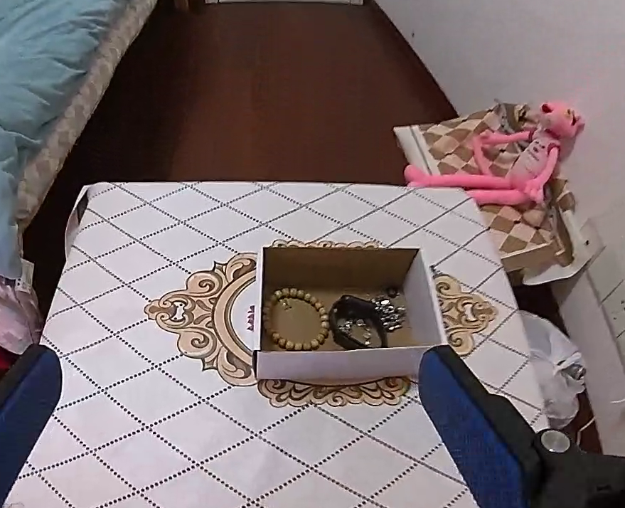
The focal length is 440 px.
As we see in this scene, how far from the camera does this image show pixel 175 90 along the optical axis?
1549 mm

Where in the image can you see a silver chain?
[390,310]

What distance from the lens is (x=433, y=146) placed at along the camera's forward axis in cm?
106.3

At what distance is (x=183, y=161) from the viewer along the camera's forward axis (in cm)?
129.5

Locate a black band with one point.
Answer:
(350, 321)

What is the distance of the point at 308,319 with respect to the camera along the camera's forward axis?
483mm

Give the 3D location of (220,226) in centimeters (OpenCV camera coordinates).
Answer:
(-11.9, -3.5, 55.6)

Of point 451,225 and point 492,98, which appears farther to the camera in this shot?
point 492,98

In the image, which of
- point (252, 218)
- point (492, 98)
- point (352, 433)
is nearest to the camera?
point (352, 433)

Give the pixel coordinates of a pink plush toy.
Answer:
(512,166)

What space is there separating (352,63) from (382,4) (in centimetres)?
62.0

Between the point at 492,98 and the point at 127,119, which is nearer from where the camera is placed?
the point at 492,98

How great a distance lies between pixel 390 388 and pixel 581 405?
710mm

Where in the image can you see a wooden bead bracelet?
(295,319)

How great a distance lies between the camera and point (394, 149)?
1.436m

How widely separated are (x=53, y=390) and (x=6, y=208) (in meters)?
0.497

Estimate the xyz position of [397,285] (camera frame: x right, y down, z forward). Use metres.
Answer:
(0.103, 0.038, 0.518)

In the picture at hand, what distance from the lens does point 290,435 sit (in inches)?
15.77

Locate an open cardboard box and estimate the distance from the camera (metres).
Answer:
(339,363), 0.403 metres

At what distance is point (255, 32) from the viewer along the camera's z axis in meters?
1.952

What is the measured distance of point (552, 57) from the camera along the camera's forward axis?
898 millimetres

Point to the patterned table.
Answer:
[220, 449]

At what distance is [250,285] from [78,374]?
0.725 feet
